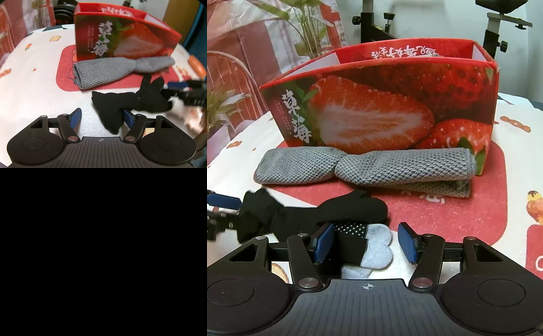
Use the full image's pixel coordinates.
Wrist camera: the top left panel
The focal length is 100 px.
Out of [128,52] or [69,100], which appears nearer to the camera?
[69,100]

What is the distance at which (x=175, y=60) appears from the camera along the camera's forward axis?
32.6cm

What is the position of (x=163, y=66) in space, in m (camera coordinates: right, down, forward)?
(0.174, -0.057, 0.229)

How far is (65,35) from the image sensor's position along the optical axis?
322mm

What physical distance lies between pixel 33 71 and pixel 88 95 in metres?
0.166

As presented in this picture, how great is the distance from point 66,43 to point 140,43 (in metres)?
0.230

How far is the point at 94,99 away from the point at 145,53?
0.190m

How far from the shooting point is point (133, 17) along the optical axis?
153 millimetres

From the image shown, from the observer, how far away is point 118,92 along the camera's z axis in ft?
0.658

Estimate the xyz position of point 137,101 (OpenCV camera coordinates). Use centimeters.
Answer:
(6.6, 2.7, 16.7)

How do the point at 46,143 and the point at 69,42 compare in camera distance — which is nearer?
the point at 46,143

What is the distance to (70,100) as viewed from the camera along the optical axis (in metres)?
0.178

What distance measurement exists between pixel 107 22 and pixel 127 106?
161 millimetres

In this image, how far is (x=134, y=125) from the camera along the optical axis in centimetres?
7.7

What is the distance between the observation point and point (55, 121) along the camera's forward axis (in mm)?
89

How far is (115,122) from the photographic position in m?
0.150

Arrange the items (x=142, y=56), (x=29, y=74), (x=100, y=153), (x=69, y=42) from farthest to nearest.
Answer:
(x=69, y=42) → (x=142, y=56) → (x=29, y=74) → (x=100, y=153)

